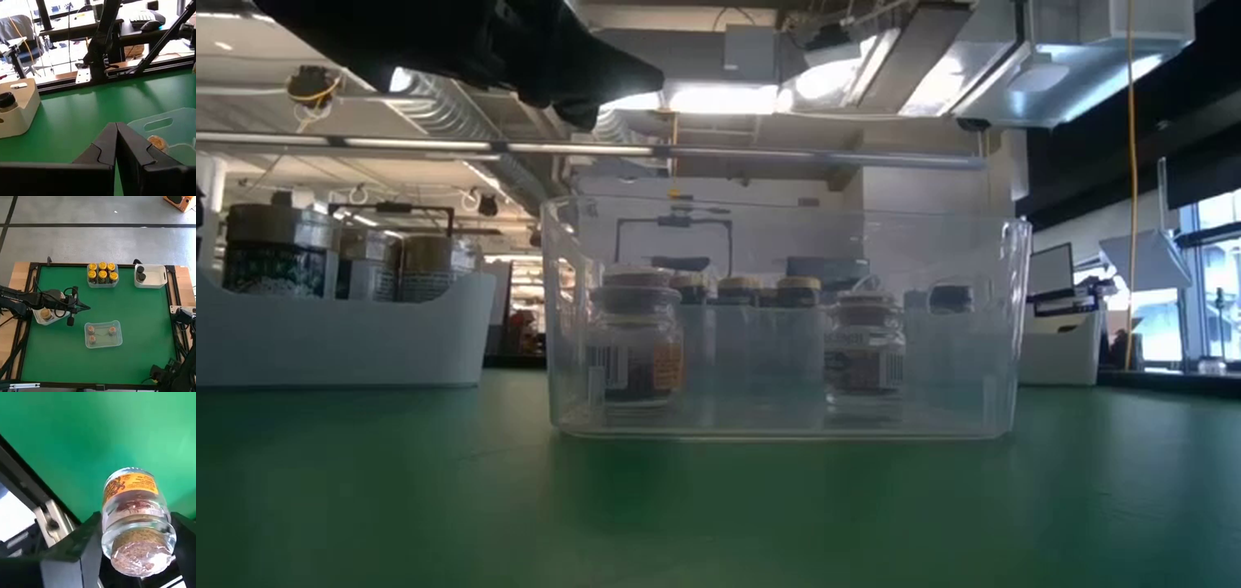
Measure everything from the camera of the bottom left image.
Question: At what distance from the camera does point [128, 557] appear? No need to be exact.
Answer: roughly 8cm

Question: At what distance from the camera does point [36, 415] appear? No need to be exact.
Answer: roughly 13cm

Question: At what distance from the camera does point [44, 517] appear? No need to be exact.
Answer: roughly 15cm

